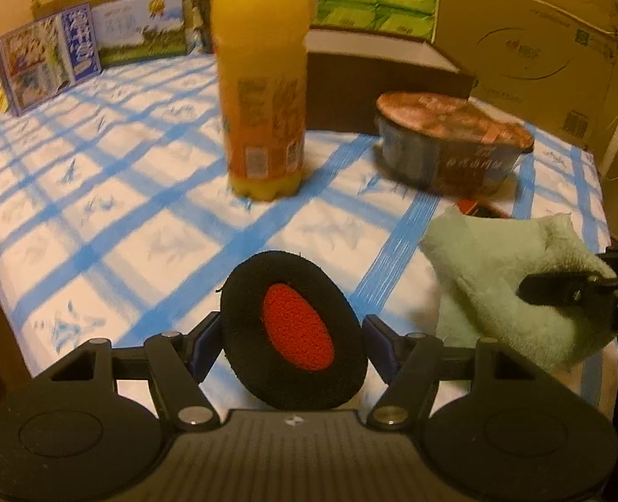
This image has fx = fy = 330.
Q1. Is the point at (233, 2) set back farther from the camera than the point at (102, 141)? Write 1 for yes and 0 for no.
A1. 0

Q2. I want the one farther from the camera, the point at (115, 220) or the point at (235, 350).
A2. point at (115, 220)

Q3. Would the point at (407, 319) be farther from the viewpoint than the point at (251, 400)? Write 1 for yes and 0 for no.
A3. 1

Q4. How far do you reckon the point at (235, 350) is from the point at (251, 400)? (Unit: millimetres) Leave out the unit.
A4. 87

